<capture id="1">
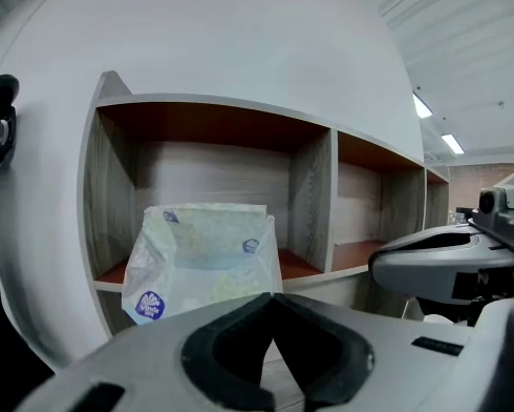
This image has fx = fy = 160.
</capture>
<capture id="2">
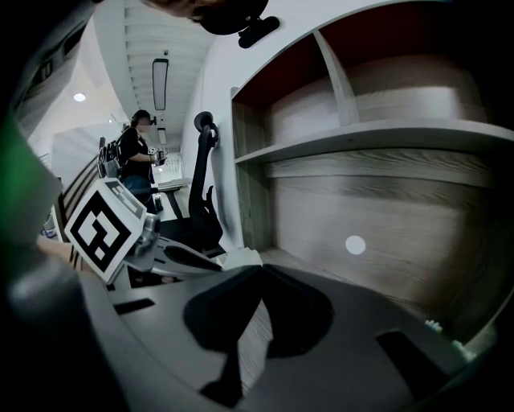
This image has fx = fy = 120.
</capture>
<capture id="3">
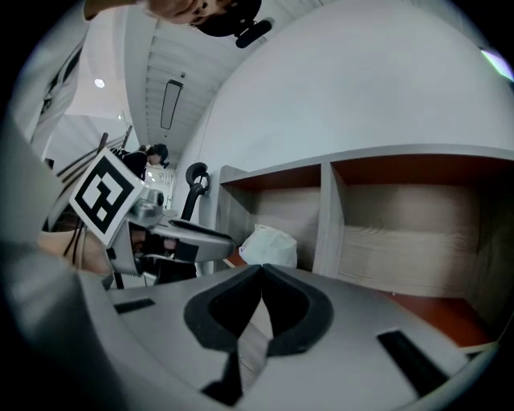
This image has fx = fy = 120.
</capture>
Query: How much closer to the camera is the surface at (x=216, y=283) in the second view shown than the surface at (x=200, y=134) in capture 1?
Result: 17.9 cm
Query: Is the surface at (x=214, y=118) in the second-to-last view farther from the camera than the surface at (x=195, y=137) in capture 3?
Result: no
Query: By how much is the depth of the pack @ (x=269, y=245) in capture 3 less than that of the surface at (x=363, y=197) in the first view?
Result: 14.5 cm
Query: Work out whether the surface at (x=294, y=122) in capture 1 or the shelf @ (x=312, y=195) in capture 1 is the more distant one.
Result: the shelf @ (x=312, y=195) in capture 1
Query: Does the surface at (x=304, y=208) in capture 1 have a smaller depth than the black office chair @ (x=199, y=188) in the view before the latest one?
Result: yes
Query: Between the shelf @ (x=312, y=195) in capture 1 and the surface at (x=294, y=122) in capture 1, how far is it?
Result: about 11.2 cm
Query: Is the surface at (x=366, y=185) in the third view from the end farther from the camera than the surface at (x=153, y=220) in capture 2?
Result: yes
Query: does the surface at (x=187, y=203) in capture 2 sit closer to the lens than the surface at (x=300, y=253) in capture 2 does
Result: no
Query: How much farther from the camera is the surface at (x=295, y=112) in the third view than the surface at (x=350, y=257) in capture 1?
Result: 7.8 cm
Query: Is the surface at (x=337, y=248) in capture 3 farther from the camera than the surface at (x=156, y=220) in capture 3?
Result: yes
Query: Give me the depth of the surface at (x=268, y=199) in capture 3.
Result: about 38.7 cm
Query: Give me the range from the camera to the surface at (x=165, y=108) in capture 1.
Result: about 16.0 cm
